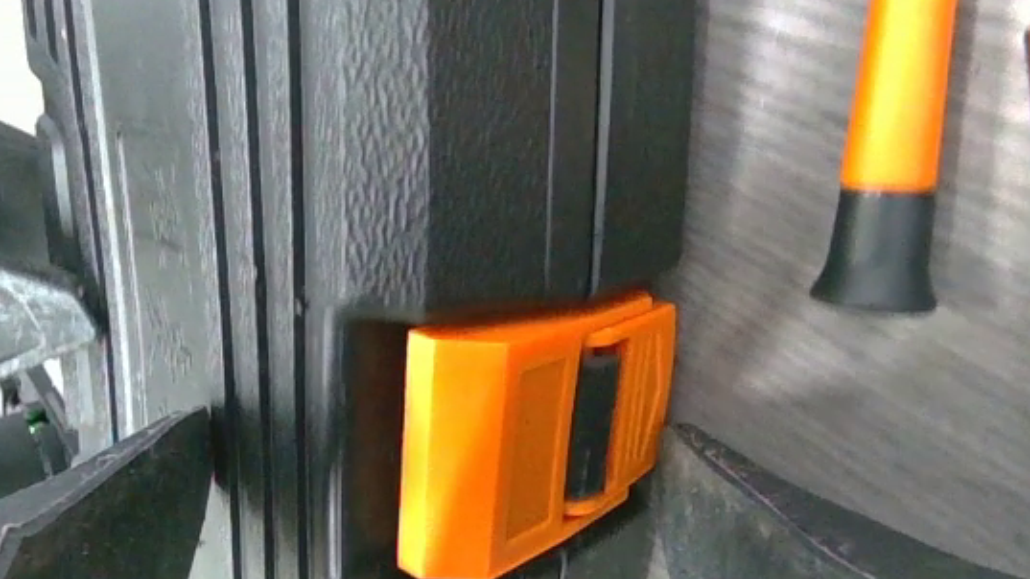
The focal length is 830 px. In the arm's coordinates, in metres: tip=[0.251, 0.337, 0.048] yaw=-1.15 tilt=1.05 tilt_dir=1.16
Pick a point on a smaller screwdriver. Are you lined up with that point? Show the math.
Smaller screwdriver: pixel (879, 261)
Going straight down, the gripper lands at: (428, 436)
Offset right in the image ≈ 0.065 m
Offset up in the image ≈ 0.035 m
Image right, in the arm's axes = (cos(yaw), sin(yaw)) = (cos(-1.15), sin(-1.15)) = (0.408, -0.913)
Image up, in the arm's axes = (-sin(yaw), cos(yaw)) = (0.913, 0.408)
Move = offset right × image right + offset up × image up = 0.065 × (0.408, -0.913) + 0.035 × (0.913, 0.408) = (0.058, -0.045) m
Target = tip + move = (0.251, 0.337) + (0.058, -0.045) = (0.309, 0.292) m
Distance to move = √(0.058² + (-0.045)²) = 0.073 m
Lined up (within 0.02 m)? 0.073 ≥ 0.02, so no
